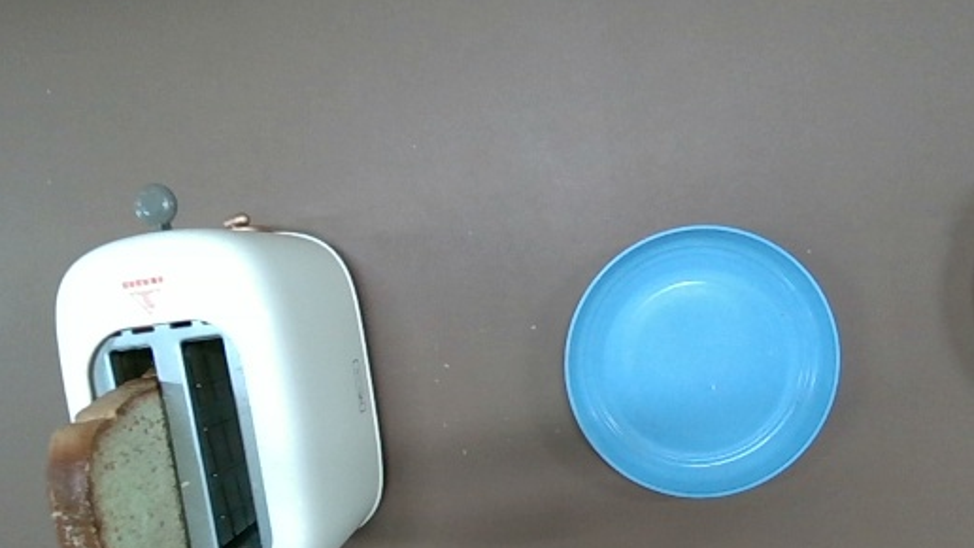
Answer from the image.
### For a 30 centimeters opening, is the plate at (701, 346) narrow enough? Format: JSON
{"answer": true}

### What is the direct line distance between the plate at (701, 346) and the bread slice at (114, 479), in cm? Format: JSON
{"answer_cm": 38.4}

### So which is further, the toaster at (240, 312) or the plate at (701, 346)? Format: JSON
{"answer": "plate"}

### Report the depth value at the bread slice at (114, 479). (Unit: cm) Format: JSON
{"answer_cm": 35.7}

